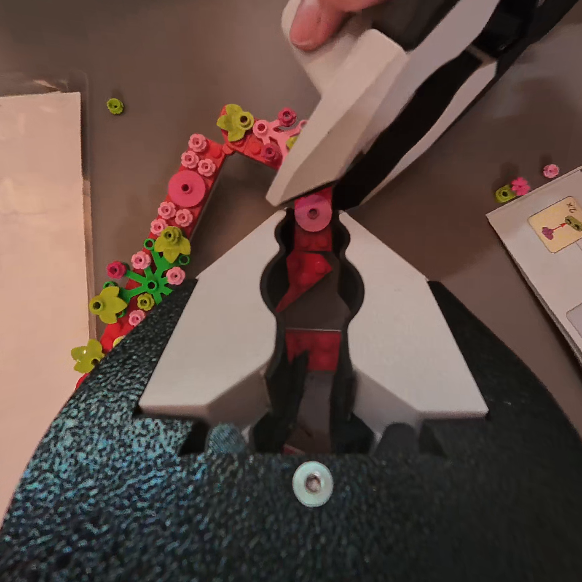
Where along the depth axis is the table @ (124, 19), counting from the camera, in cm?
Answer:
I'd say 17.6 centimetres.
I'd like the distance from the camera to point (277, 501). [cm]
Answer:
About 5.2 centimetres.
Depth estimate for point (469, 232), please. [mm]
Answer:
Close to 177 millimetres.
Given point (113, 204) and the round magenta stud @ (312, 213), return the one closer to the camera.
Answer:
The round magenta stud @ (312, 213) is nearer.
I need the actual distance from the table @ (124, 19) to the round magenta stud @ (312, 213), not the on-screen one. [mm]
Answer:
Roughly 161 millimetres in a straight line.
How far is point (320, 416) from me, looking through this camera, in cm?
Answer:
Looks like 17.4 centimetres.
